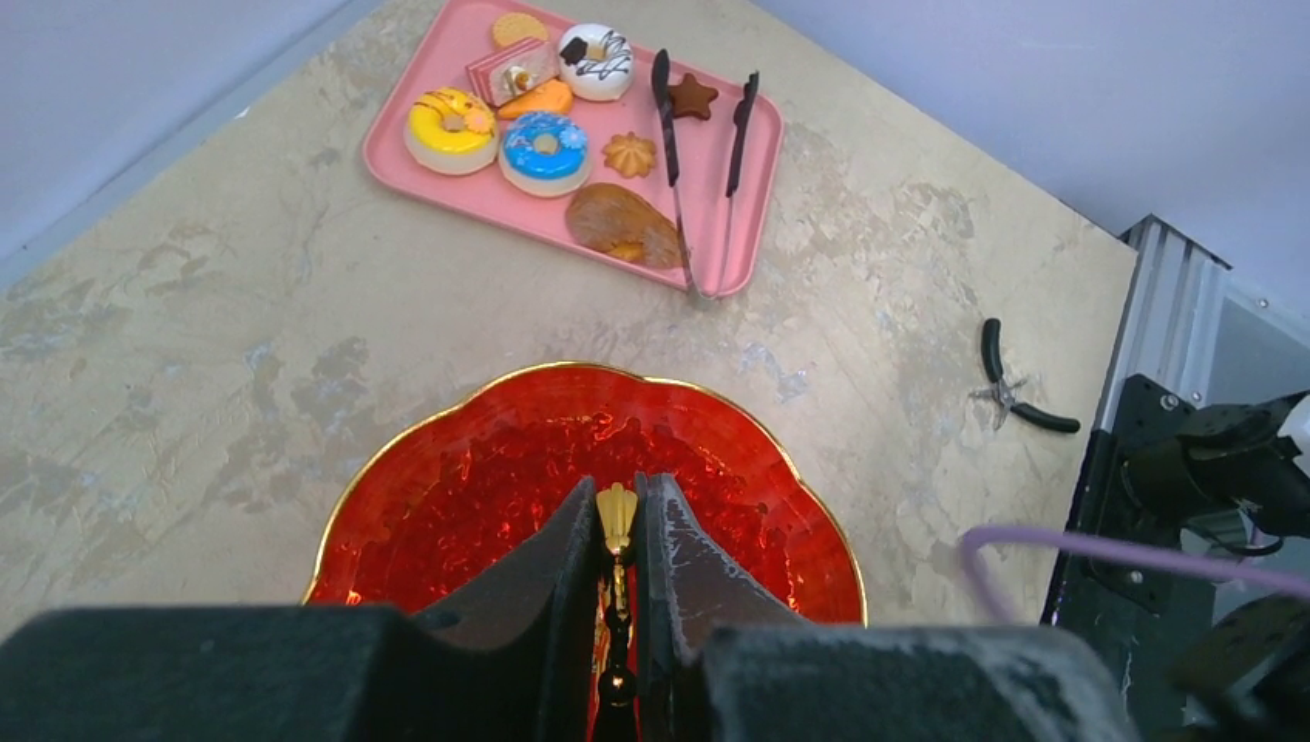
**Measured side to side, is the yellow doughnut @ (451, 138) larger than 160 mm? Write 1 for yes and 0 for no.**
0

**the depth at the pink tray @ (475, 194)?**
The camera is 501 mm from the pink tray @ (475, 194).

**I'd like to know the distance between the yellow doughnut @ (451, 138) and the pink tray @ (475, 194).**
Roughly 42 mm in a straight line.

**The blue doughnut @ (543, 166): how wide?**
roughly 62 mm

